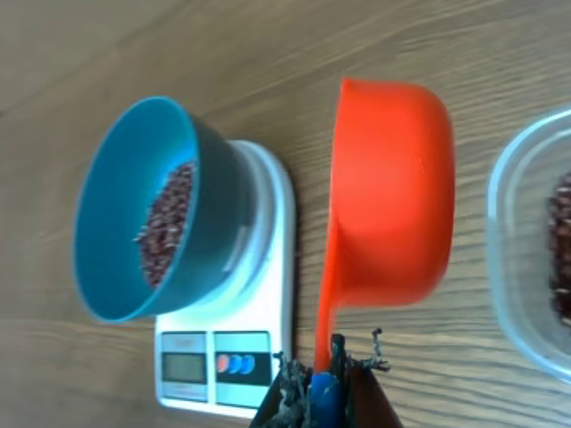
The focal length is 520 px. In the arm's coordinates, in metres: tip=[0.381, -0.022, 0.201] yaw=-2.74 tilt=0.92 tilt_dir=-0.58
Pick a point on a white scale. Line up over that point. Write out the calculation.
White scale: pixel (220, 338)
Where the gripper would land: (552, 373)
Offset right in the picture ≈ -0.265 m
Offset up in the picture ≈ 0.020 m
Picture right, in the arm's axes = (cos(yaw), sin(yaw)) = (cos(-2.74), sin(-2.74)) = (-0.920, -0.391)
Picture up, in the arm's axes = (-sin(yaw), cos(yaw)) = (0.391, -0.920)
Move = offset right × picture right + offset up × picture up = -0.265 × (-0.920, -0.391) + 0.020 × (0.391, -0.920) = (0.252, 0.085) m
Target = tip + move = (0.381, -0.022) + (0.252, 0.085) = (0.633, 0.063) m
Length of the move = √(0.252² + 0.085²) = 0.266 m
Lined up before moving (within 0.02 m)? 0.266 ≥ 0.02, so no
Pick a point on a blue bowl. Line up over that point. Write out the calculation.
Blue bowl: pixel (159, 139)
Where the gripper would land: (552, 373)
Offset right in the picture ≈ -0.300 m
Offset up in the picture ≈ 0.179 m
Picture right, in the arm's axes = (cos(yaw), sin(yaw)) = (cos(-2.74), sin(-2.74)) = (-0.920, -0.391)
Picture up, in the arm's axes = (-sin(yaw), cos(yaw)) = (0.391, -0.920)
Move = offset right × picture right + offset up × picture up = -0.300 × (-0.920, -0.391) + 0.179 × (0.391, -0.920) = (0.346, -0.047) m
Target = tip + move = (0.381, -0.022) + (0.346, -0.047) = (0.727, -0.069) m
Length of the move = √(0.346² + (-0.047)²) = 0.349 m
Lined up before moving (within 0.02 m)? 0.349 ≥ 0.02, so no
